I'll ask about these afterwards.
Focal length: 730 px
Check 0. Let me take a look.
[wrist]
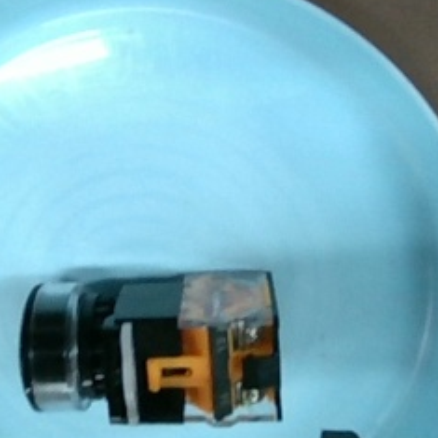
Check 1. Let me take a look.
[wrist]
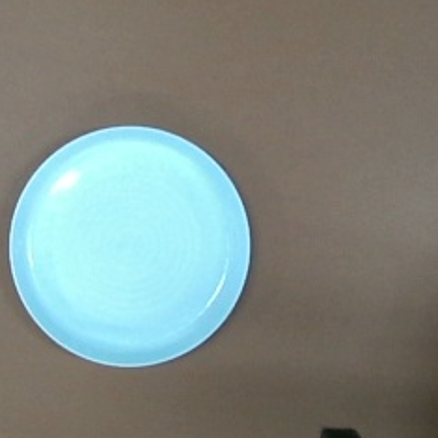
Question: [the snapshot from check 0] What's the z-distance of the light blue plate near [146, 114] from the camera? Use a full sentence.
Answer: The light blue plate near [146, 114] sits 7.7 inches from the camera.

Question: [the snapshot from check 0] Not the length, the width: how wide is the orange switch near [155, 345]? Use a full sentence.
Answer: To fit around the orange switch near [155, 345], the fingers should spread 1.5 inches.

